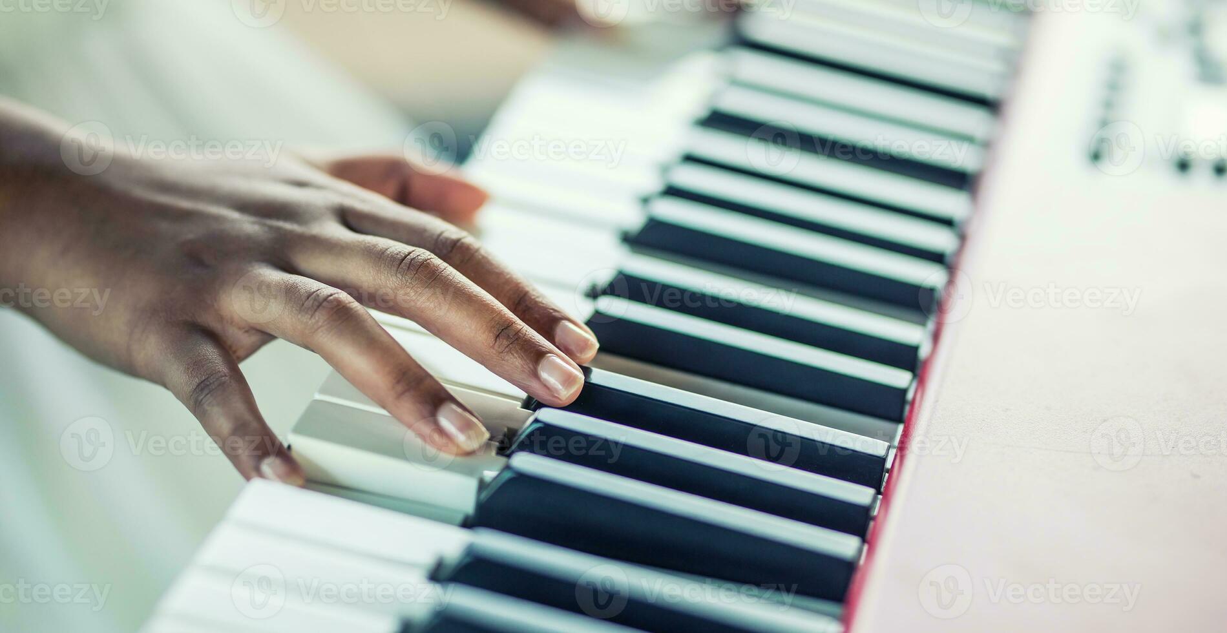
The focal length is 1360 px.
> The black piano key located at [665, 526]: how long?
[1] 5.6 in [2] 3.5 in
2
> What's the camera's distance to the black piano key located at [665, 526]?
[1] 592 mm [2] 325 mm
2
